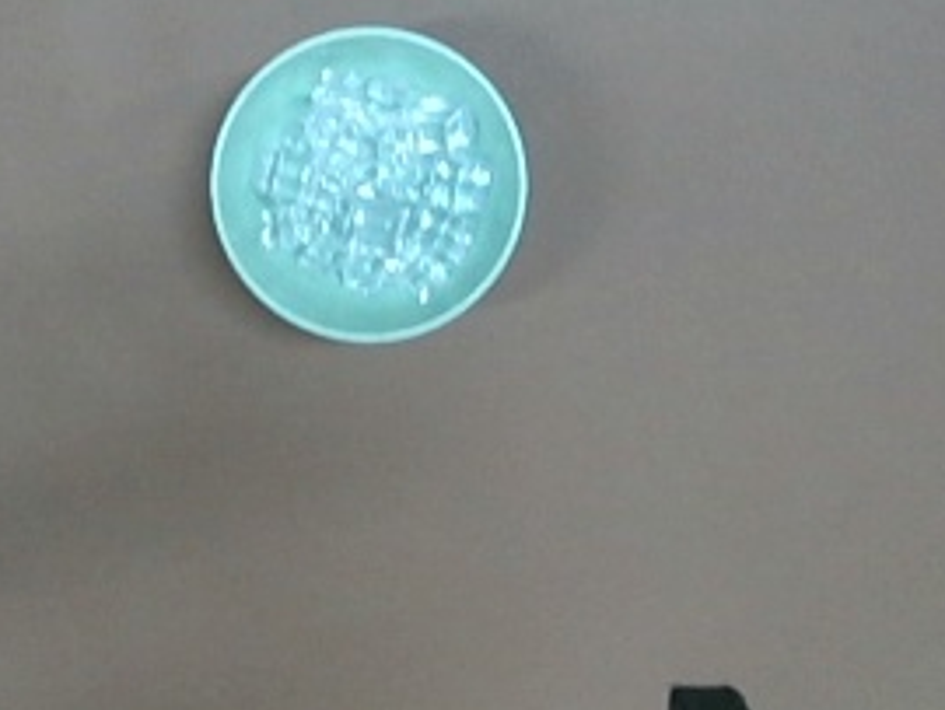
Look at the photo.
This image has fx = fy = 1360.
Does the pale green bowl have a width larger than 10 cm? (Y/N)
Y.
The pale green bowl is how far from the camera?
About 60.7 cm.
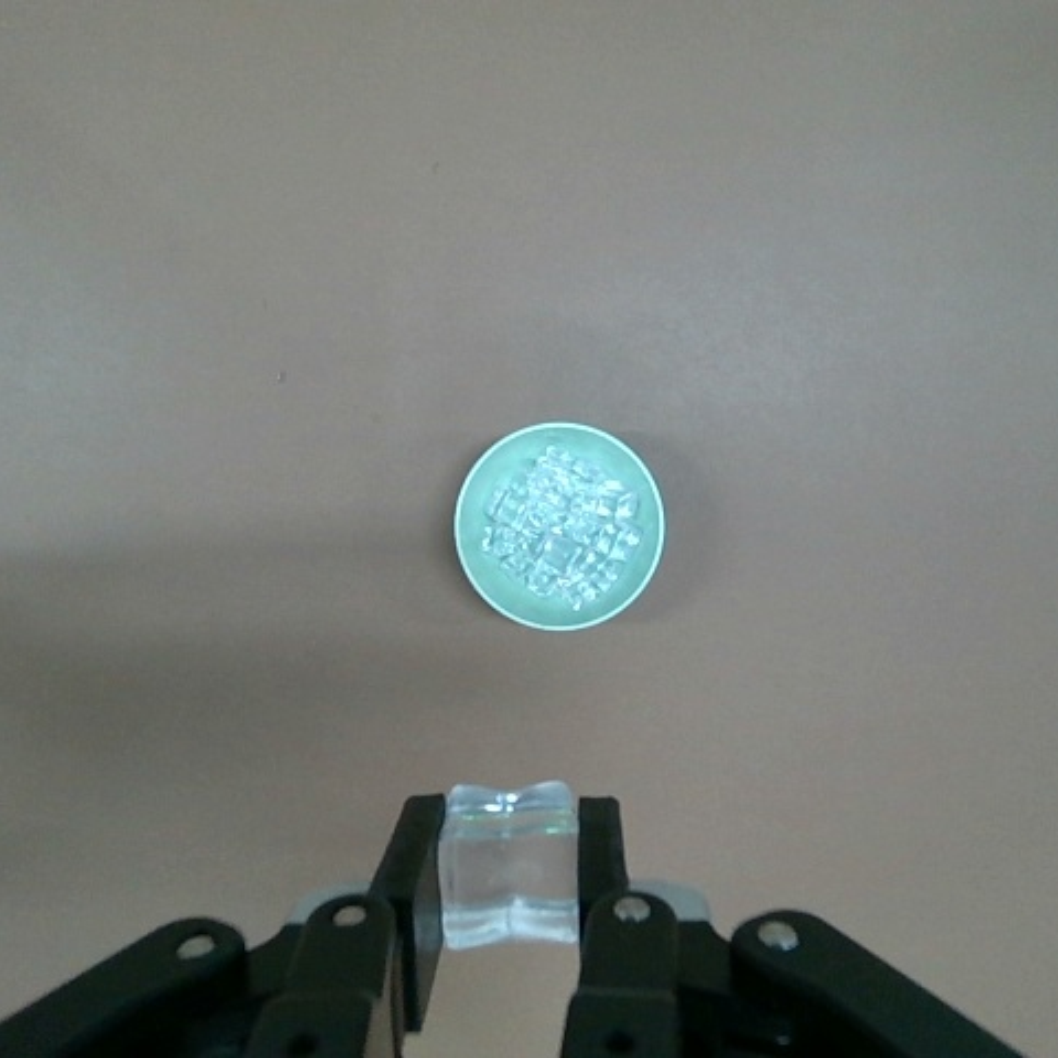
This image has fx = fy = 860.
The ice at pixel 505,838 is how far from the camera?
About 14.5 cm.
